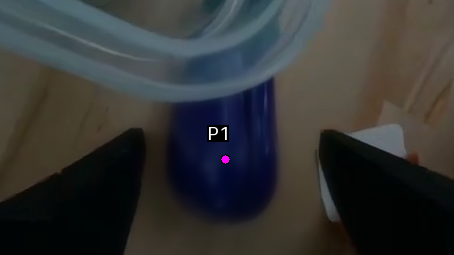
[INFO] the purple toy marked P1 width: 0.03 m
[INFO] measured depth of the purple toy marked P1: 0.09 m
